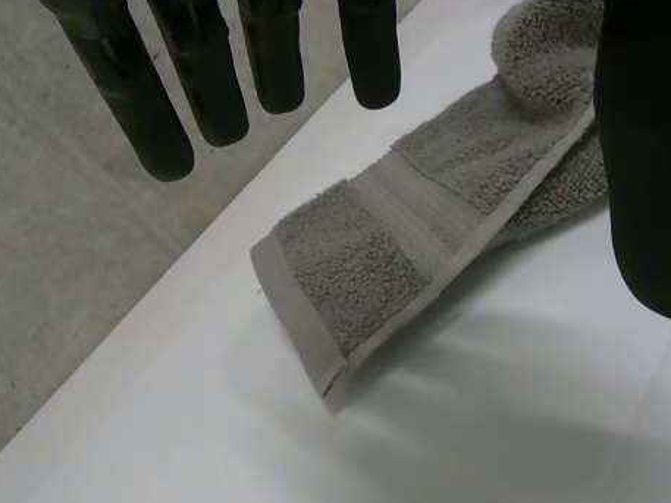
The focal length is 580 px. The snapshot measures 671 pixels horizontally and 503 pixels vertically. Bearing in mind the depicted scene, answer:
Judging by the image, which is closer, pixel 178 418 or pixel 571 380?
pixel 571 380

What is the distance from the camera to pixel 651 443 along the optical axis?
0.158 meters

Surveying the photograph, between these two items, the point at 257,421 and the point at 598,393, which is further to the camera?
the point at 257,421

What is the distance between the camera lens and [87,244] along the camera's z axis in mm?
593

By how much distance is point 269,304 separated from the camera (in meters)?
0.377

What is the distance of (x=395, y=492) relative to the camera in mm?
198

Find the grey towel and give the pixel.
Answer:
[383, 254]

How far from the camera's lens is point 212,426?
0.309 m

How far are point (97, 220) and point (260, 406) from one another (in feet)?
1.259

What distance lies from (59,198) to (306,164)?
9.59 inches

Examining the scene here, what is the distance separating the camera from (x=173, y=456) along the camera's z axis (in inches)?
12.32

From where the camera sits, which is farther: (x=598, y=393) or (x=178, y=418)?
(x=178, y=418)

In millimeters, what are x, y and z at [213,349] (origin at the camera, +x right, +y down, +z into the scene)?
(-80, 65, 384)

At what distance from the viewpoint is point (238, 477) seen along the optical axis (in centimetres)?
26.1

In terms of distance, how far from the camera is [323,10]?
746 mm

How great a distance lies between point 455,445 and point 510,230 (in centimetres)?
10.8

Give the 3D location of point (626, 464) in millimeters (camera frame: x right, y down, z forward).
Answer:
(83, 61, 158)
